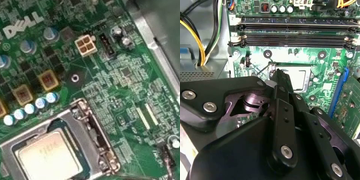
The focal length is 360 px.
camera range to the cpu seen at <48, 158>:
0.220 metres
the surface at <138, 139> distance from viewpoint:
0.223 metres
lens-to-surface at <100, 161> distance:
0.221 metres
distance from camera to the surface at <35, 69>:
0.226 metres
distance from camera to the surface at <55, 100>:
0.223 metres
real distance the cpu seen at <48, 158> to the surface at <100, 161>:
0.032 metres
